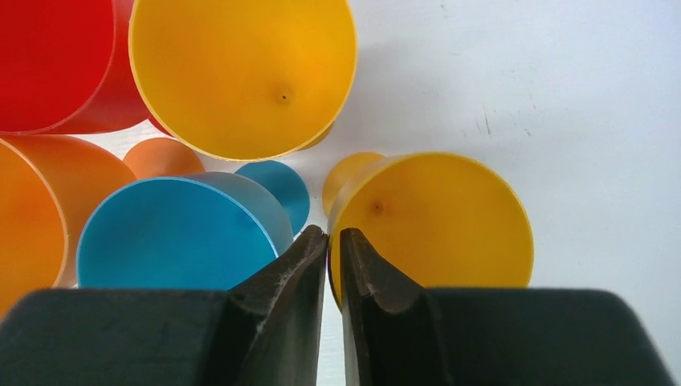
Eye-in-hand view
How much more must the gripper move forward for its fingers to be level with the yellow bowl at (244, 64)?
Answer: approx. 9.4 centimeters
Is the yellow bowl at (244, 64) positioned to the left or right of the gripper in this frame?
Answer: left
